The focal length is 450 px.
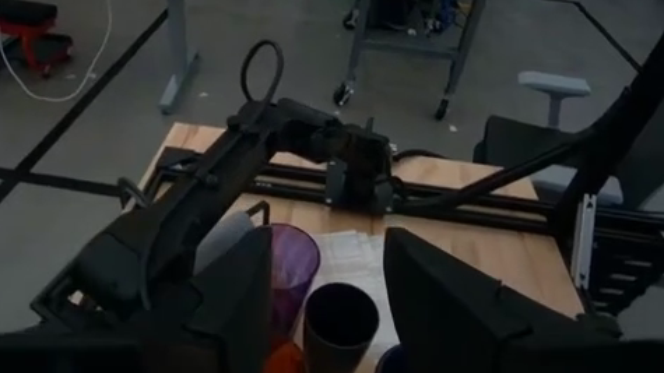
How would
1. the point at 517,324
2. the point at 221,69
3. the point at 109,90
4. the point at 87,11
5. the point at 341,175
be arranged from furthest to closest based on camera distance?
the point at 87,11, the point at 221,69, the point at 109,90, the point at 341,175, the point at 517,324

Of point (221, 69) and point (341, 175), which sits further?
point (221, 69)

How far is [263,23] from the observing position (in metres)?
3.641

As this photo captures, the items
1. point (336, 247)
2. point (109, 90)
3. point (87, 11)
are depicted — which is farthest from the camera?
point (87, 11)

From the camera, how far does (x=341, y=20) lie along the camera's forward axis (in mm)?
3879

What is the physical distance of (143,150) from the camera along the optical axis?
7.419ft

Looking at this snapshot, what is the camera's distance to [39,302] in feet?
1.039

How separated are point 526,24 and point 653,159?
3.319m

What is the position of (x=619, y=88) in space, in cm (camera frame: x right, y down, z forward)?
(210.2, -72.0, 344.6)

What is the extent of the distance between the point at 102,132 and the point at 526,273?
2231mm

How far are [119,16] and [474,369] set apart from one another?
400.3 centimetres

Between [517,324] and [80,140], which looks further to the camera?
[80,140]

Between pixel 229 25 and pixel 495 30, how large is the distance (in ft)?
7.517

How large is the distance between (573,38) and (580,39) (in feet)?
0.186

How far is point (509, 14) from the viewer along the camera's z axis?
437.1cm

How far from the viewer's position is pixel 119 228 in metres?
0.341

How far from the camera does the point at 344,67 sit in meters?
3.201

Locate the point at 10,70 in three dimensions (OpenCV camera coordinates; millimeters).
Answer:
(-1974, -712, 2593)

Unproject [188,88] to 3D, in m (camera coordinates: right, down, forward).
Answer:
(-0.901, -0.611, 2.748)

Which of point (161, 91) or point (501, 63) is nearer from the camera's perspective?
point (161, 91)

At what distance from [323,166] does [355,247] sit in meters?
0.225

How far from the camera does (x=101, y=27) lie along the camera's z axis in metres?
3.235

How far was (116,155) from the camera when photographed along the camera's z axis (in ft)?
7.205
